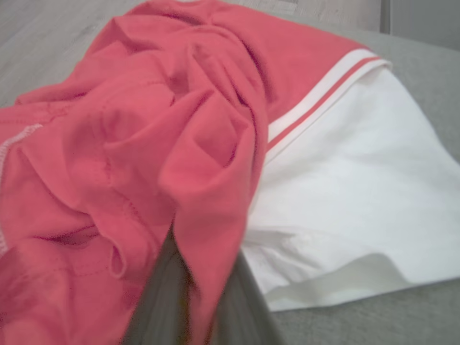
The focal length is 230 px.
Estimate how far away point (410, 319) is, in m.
0.09
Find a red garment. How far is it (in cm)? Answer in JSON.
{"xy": [63, 242], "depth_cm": 11.6}
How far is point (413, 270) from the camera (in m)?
0.09
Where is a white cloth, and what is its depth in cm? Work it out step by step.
Position in the image: (377, 222)
Opposite edges: (287, 135), (408, 287)
Span in the image = √((408 - 287)² + (287 - 135)²) = 194 px
Real span ≈ 8.4 cm
Distance = focal length · real span / span in the image = 230 · 8.4 / 194 = 10.0 cm
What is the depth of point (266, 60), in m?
0.14
